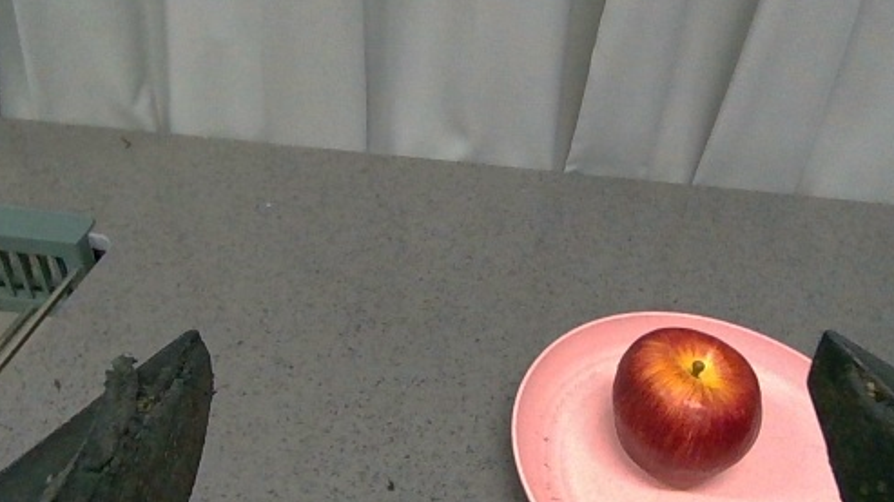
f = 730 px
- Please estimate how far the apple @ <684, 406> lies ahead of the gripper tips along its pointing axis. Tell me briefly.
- 19.6 cm ahead.
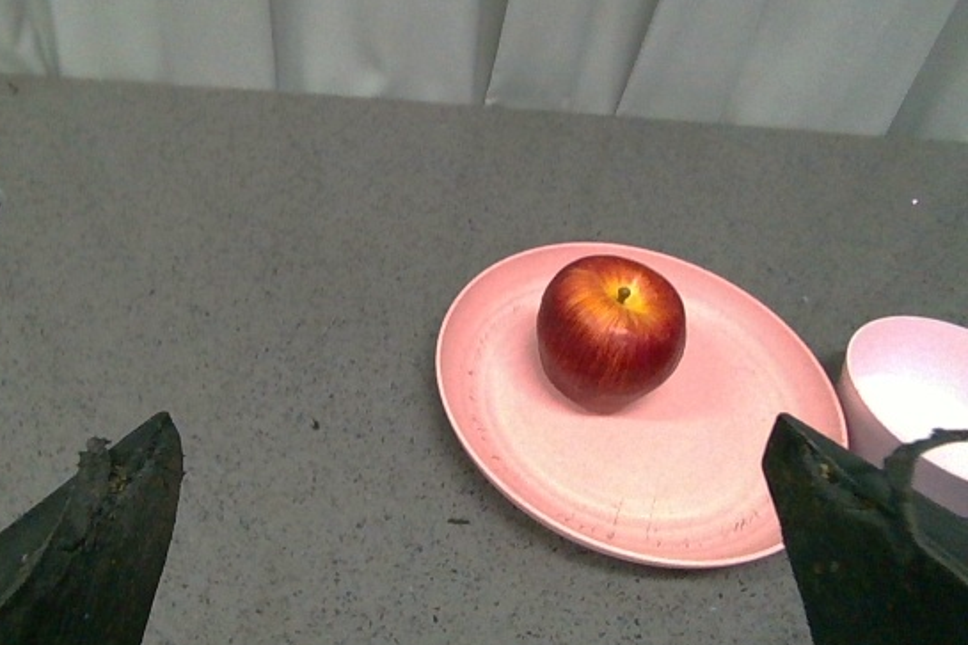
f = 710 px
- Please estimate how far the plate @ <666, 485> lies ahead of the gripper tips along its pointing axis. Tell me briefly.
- 19.9 cm ahead.
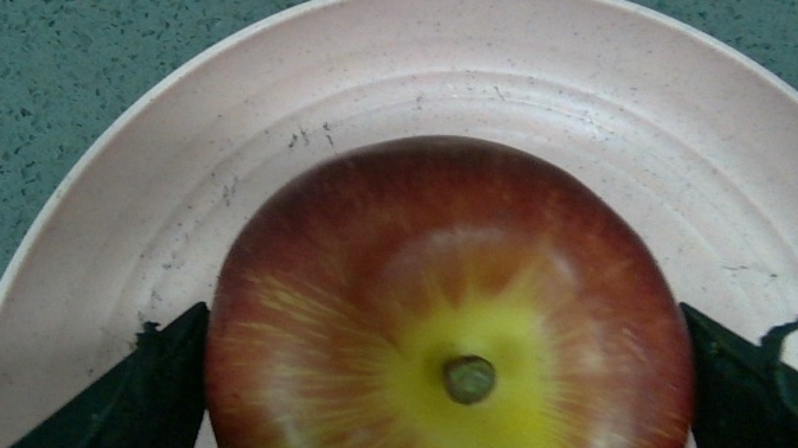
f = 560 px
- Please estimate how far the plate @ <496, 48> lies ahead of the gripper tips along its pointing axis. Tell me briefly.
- 7.5 cm ahead.
